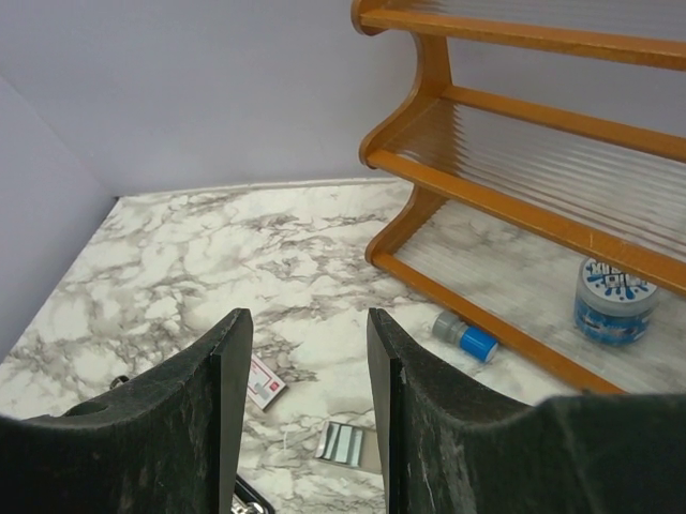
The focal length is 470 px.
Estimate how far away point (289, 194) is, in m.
0.771
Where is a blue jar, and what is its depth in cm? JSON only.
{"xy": [614, 300], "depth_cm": 39.4}
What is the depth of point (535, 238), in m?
0.560
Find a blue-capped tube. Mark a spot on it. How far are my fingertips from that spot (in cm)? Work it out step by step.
Where the fingertips would meet: pixel (310, 319), depth ≈ 14.9 cm
Blue-capped tube: pixel (465, 339), depth ≈ 48.2 cm
Forward = object depth − fingertip depth = 48.2 − 14.9 = 33.3 cm
Right of the fingertips ≈ 14.9 cm
Down from the fingertips ≈ 6.4 cm
Total distance = √(forward² + right² + down²) = √(33.3² + 14.9² + 6.4²) = 37.0 cm
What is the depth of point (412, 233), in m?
0.624
